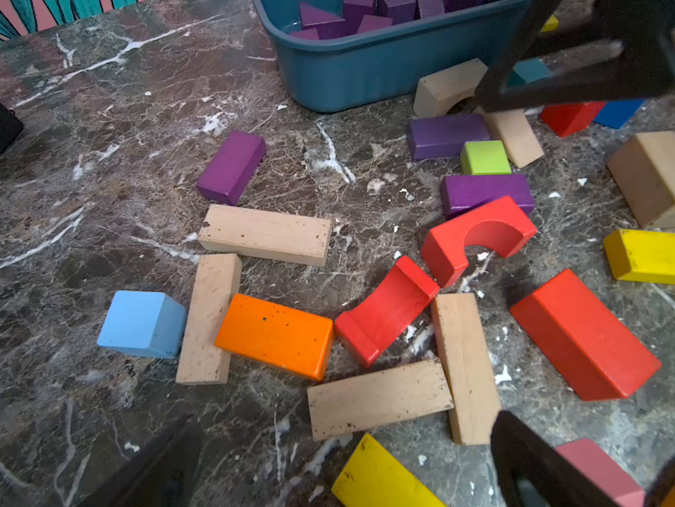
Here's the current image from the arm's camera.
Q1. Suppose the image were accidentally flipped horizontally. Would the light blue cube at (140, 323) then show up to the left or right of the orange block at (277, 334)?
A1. Right.

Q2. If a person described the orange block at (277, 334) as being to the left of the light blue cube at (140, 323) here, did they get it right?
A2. No.

